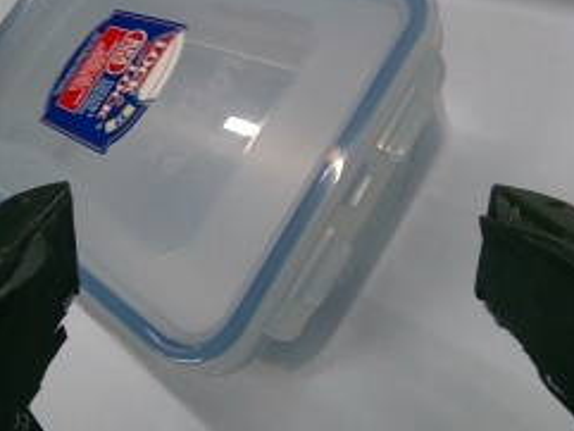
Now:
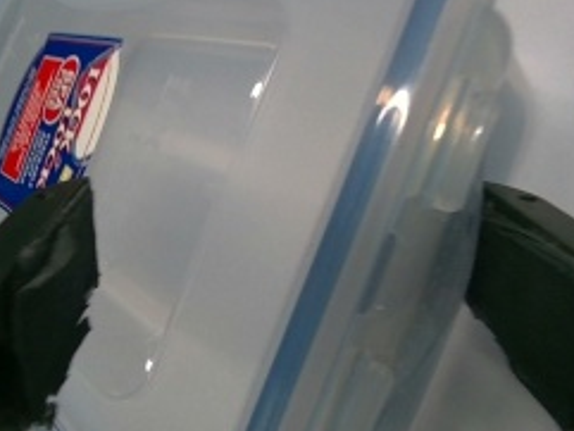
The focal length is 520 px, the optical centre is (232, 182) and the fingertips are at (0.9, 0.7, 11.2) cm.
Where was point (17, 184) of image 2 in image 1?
[76, 114]
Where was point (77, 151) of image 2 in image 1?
[140, 95]
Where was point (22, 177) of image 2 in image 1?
[81, 109]
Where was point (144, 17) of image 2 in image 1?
[205, 15]
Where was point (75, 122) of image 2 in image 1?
[139, 76]
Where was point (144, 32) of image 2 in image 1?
[205, 25]
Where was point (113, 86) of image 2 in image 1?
[177, 56]
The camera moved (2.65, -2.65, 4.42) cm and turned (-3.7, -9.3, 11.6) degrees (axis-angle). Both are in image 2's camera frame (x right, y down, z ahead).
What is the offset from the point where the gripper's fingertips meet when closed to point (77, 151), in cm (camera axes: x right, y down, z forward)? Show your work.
Match in image 1: (140, 95)
Lens distortion: small
Corrected for the turn = (140, 95) rotated by (3.7, 9.3, -11.6) degrees = (205, 74)
Shift in x = 205 − 77 = 128 px
Pixels from centre = 205 − 232 = -27 px
Depth = (focal length × move right − pixels from centre × move ahead) ÷ shift = (520 × 2.65 − (-27) × 4.42) ÷ 128 = (1378 − (-119.34)) ÷ 128 = 1497.34 ÷ 128 = 11.7 cm
Right of the camera = (x − centre x) × depth ÷ focal length = (77 − 232) × 11.7 ÷ 520 = -3.5 cm
Down from the camera = (y − centre y) × depth ÷ focal length = (151 − 182) × 11.7 ÷ 520 = -0.7 cm
Offset = (right, down, depth) − fingertips = (-3.5, -0.7, 11.7) − (0.9, 0.7, 11.2) = (-4.4, -1.4, 0.5) cm
Between the fingers? maybe
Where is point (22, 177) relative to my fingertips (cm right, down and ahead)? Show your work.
Match in image 1: (81, 109)
Lens distortion: small
Corrected for the turn = (81, 109) rotated by (3.7, 9.3, -11.6) degrees = (153, 101)
Shift in x = 153 − 22 = 131 px
Pixels from centre = 153 − 232 = -79 px
Depth = (focal length × move right − pixels from centre × move ahead) ÷ shift = (520 × 2.65 − (-79) × 4.42) ÷ 131 = (1378 − (-349.18)) ÷ 131 = 1727.18 ÷ 131 = 13.2 cm
Right of the camera = (x − centre x) × depth ÷ focal length = (22 − 232) × 13.2 ÷ 520 = -5.3 cm
Down from the camera = (y − centre y) × depth ÷ focal length = (177 − 182) × 13.2 ÷ 520 = -0.1 cm
Offset = (right, down, depth) − fingertips = (-5.3, -0.1, 13.2) − (0.9, 0.7, 11.2) = (-6.2, -0.8, 2.0) cm
Between the fingers? no
